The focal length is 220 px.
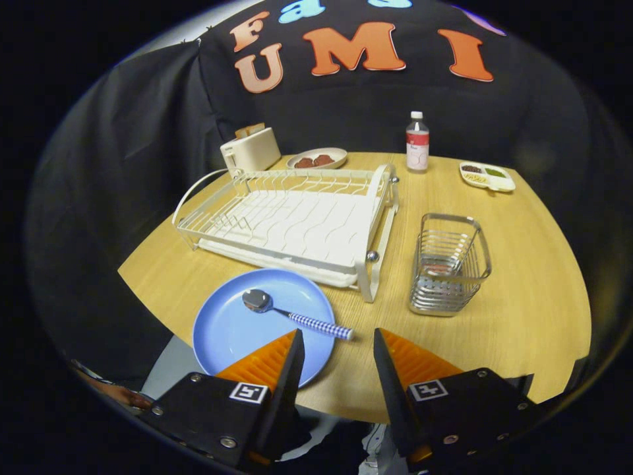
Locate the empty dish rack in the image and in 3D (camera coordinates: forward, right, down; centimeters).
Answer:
[293,221], at (40.5, -4.3, -3.5)

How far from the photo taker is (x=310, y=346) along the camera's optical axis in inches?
8.45

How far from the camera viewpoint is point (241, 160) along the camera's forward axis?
619 mm

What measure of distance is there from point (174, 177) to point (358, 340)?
111.9cm

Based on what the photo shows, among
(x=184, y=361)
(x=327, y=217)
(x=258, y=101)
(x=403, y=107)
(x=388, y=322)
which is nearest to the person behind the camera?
(x=388, y=322)

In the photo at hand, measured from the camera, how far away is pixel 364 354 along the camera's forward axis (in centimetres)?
19.7

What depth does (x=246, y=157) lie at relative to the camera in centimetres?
61.5

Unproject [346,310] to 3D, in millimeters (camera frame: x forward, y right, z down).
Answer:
(248, 35, 102)

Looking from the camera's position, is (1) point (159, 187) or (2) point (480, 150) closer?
(2) point (480, 150)

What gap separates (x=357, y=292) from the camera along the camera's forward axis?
10.40 inches

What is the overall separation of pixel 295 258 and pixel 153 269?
0.42 meters

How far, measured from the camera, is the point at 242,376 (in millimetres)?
78

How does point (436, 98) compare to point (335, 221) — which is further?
point (436, 98)

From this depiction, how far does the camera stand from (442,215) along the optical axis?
0.736 feet

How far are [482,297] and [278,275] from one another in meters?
0.28

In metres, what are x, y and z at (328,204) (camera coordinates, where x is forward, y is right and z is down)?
(0.425, 0.022, -0.076)

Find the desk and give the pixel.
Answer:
(501,316)

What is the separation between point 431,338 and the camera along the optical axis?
18.8cm

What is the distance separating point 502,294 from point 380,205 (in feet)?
0.75
